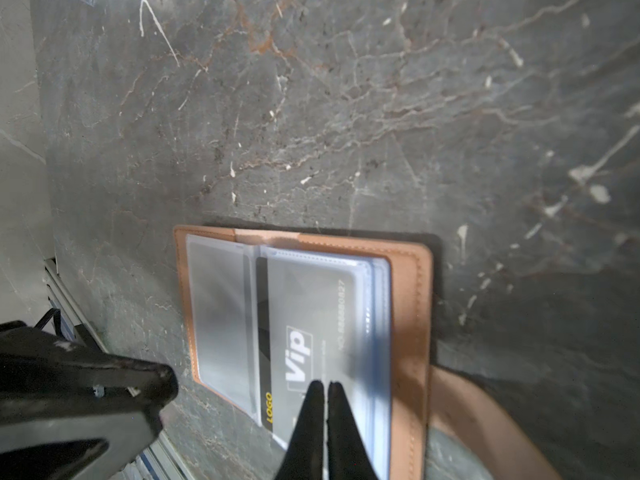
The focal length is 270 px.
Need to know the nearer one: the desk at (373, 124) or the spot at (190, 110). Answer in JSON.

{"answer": "desk at (373, 124)"}

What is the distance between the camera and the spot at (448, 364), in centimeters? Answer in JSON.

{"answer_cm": 9.3}

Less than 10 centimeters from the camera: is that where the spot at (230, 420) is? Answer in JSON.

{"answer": false}

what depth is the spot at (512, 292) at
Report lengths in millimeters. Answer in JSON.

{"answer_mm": 79}

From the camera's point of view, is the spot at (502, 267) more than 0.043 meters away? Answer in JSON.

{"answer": true}

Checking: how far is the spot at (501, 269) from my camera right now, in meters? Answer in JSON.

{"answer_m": 0.080}

